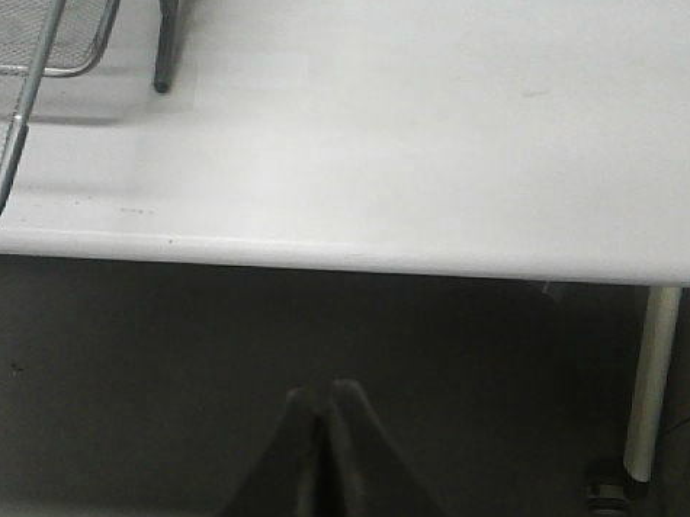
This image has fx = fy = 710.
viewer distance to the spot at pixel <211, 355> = 112.3 cm.
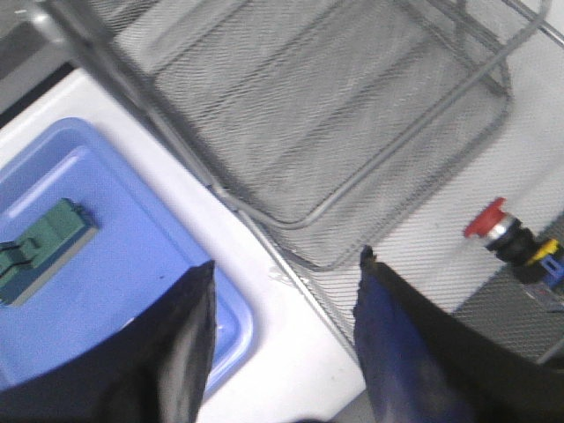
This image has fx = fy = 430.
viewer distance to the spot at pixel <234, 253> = 44.6 cm.
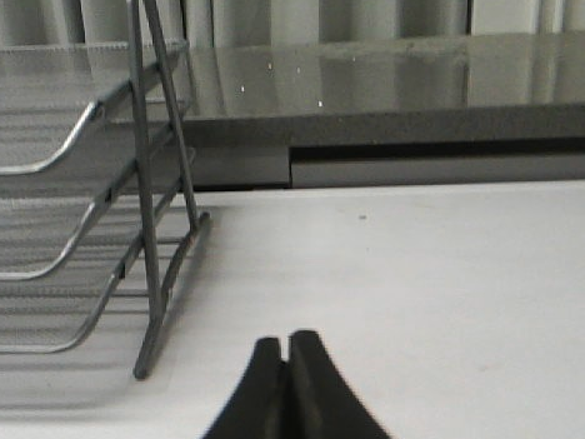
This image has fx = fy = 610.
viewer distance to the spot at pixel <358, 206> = 70.5 cm.
